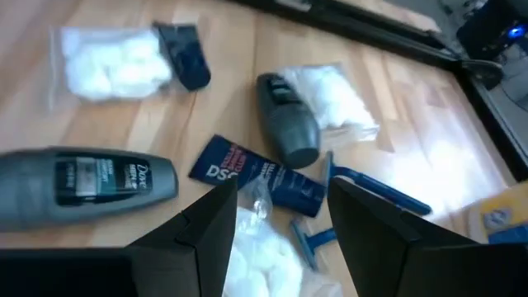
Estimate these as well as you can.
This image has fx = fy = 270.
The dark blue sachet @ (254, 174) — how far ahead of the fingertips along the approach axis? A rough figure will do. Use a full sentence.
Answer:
Ignoring sideways offset, the dark blue sachet @ (254, 174) is ahead of the fingertips along the gripper's pointing direction by 9 cm.
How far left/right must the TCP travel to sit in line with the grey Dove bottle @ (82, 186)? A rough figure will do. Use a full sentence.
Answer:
The horizontal offset in the image from the tool tip to the grey Dove bottle @ (82, 186) is 11 cm to the left.
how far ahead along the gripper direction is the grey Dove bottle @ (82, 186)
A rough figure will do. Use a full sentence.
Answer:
Only counting the approach direction, the grey Dove bottle @ (82, 186) is forward of the fingertip plane by 3 cm.
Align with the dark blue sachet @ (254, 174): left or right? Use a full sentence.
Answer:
In the photo, the dark blue sachet @ (254, 174) is found to the left of the gripper.
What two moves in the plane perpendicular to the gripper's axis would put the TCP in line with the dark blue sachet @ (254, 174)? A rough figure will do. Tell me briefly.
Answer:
Move 2 cm to the left and 4 cm down.
